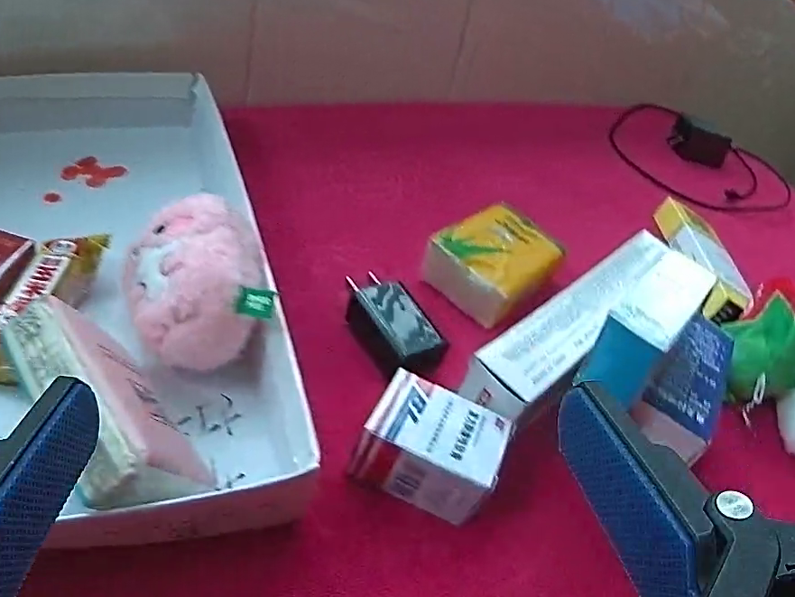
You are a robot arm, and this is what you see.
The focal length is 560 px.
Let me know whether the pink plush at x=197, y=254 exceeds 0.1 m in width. no
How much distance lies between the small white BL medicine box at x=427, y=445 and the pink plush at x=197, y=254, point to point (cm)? Roughly 10.7 cm.
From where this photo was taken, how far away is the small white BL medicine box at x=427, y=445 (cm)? I'd estimate 17.7 cm.
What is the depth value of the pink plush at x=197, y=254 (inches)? That's 8.0 in.
